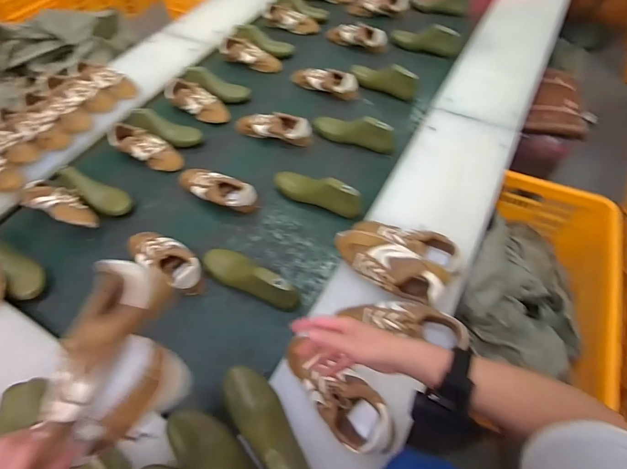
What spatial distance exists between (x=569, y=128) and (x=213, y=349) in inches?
52.37

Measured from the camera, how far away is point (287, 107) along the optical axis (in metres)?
1.136

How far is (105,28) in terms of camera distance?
1.295 m

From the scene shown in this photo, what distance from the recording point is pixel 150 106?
3.772 ft

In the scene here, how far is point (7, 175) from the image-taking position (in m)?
0.942

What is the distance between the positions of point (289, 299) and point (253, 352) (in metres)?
0.126

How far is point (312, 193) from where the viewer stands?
87.0 centimetres

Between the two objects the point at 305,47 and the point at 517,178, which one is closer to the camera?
the point at 517,178

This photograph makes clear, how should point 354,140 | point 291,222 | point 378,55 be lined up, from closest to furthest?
point 291,222 → point 354,140 → point 378,55

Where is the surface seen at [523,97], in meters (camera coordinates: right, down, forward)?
(0.614, -0.400, 1.024)

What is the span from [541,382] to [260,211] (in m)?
0.735

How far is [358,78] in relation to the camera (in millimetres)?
1130

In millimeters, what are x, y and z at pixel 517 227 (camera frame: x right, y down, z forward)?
(627, -20, 1079)

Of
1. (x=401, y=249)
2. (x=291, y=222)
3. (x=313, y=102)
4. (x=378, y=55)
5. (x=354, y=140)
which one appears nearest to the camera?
(x=401, y=249)

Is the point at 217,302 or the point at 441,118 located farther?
the point at 441,118

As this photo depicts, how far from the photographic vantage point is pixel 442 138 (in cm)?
94.7

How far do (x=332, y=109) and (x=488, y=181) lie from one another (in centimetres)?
51.7

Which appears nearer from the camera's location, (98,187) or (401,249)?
(401,249)

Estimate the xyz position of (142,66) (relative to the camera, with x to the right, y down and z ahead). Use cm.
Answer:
(-64.6, -63.4, 132.2)

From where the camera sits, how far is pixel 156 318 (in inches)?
14.88

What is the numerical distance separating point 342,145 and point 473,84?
1.531 ft

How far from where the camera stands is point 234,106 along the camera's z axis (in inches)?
45.61

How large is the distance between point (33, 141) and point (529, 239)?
4.844 ft
